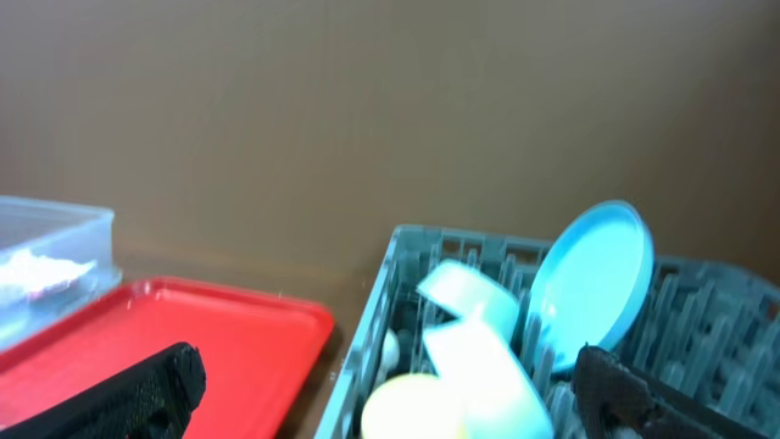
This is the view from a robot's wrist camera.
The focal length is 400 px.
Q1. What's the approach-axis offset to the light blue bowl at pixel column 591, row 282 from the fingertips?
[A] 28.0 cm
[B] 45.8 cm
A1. A

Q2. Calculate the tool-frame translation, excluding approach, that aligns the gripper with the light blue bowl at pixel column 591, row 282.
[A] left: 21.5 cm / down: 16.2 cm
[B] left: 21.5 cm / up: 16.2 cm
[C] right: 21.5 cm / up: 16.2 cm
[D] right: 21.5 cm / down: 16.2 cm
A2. D

